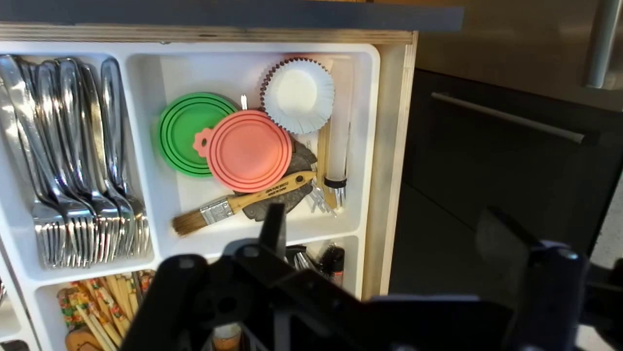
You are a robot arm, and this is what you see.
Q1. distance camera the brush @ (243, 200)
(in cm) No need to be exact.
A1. 41

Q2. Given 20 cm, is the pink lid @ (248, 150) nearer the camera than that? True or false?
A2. false

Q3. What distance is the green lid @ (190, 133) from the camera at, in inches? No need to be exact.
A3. 15

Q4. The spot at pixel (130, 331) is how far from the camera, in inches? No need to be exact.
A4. 3

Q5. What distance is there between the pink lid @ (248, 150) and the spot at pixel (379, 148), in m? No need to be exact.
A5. 0.15

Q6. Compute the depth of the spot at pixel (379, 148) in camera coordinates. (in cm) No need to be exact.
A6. 39

